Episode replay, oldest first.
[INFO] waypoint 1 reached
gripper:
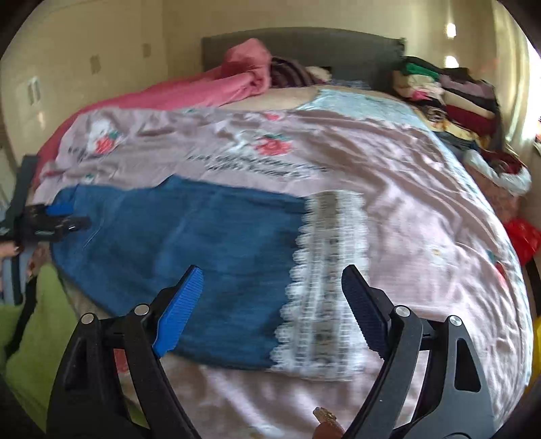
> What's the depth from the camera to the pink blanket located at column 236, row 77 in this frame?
0.934 metres
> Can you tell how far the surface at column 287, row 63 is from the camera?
1.284 metres
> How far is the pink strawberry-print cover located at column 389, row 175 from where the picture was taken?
0.297 metres
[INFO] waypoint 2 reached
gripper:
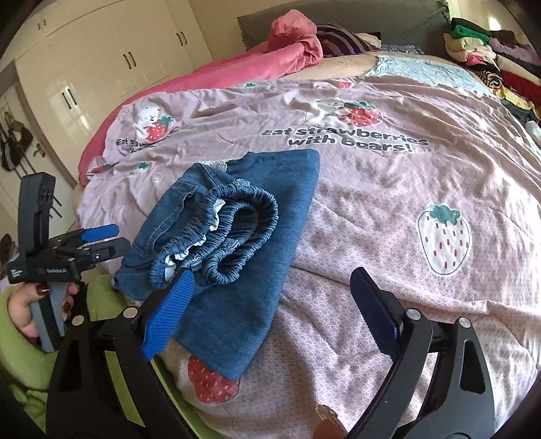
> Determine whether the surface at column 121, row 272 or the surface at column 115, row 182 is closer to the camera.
the surface at column 121, row 272
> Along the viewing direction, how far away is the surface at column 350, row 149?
0.253 metres
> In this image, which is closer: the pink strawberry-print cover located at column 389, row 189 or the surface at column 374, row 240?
the surface at column 374, row 240
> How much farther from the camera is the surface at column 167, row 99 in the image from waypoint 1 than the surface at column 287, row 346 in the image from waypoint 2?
0.565 metres
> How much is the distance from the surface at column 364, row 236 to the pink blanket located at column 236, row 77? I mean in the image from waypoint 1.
1.088 metres
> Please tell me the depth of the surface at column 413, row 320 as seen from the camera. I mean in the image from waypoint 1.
0.057 metres
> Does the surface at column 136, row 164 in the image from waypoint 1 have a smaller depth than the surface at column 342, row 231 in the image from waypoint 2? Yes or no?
no
